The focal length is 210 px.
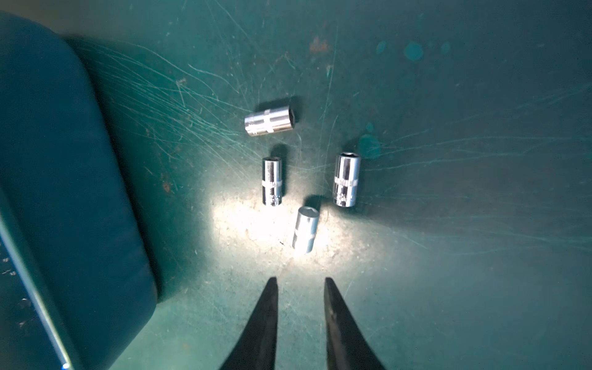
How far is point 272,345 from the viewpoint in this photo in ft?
0.263

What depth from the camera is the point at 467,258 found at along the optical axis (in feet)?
0.373

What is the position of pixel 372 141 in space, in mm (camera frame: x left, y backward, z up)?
(-41, -111, 19)

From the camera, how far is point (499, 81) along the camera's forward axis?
0.304 feet

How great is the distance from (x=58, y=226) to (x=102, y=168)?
39 millimetres

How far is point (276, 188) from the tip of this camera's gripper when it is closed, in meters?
0.053

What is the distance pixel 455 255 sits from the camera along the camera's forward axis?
0.115 meters

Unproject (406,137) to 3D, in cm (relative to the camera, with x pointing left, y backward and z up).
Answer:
(-5.7, -10.6, 2.0)

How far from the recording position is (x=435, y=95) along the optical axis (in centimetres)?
9.9

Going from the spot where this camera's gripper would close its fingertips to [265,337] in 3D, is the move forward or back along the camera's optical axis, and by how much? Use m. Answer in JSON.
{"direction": "back", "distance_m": 0.030}

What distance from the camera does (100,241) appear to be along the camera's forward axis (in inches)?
4.98

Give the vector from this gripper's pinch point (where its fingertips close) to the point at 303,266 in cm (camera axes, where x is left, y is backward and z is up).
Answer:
(-0.5, -4.5, -0.4)

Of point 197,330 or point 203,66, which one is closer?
point 203,66

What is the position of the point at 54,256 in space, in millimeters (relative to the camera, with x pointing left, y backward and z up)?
(119, -103, -36)

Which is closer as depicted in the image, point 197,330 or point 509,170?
point 509,170

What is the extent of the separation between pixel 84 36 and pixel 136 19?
43 mm

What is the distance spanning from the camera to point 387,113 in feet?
0.347

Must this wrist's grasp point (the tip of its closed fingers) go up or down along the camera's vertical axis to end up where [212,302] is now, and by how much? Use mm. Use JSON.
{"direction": "down", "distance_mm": 42}

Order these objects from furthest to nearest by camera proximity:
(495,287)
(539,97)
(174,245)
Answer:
1. (174,245)
2. (495,287)
3. (539,97)

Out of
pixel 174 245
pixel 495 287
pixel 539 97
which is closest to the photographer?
pixel 539 97

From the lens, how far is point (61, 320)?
0.104 meters

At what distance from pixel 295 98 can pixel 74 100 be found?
0.416ft

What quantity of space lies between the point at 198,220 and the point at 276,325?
0.094 meters

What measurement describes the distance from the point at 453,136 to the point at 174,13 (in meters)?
0.163

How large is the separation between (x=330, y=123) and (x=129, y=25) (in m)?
0.135

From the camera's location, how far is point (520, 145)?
97 millimetres

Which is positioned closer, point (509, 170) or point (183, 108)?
point (509, 170)
